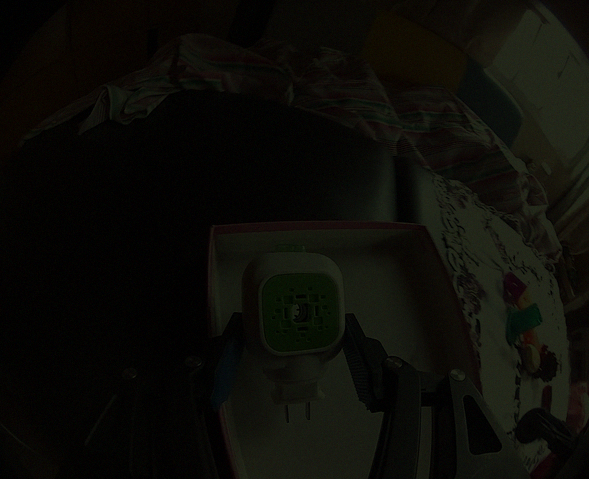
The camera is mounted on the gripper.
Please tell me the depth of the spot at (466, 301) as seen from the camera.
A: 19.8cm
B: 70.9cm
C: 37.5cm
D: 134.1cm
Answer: A
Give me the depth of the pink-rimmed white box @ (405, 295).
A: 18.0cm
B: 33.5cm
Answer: A
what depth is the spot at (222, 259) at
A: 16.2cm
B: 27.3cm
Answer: A
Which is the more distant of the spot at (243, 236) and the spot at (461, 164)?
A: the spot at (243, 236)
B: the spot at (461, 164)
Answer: B
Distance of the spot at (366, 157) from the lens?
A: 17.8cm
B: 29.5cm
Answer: B
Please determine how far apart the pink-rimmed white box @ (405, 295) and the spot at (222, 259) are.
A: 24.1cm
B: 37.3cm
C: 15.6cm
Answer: C
